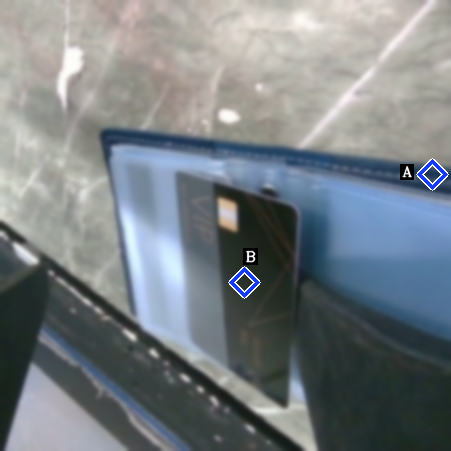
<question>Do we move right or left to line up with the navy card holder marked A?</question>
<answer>right</answer>
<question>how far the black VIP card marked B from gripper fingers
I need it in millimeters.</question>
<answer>30 millimetres</answer>
